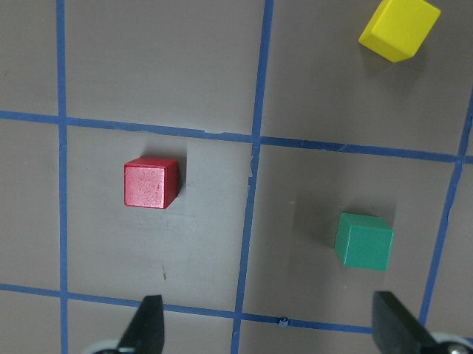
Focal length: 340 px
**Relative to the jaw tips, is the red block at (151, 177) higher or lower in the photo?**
higher

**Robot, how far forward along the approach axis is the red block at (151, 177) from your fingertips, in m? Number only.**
0.215

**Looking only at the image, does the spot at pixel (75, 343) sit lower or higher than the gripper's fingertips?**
lower

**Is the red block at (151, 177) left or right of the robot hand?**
left

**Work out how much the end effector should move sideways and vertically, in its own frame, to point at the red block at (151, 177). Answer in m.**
left 0.108, up 0.034

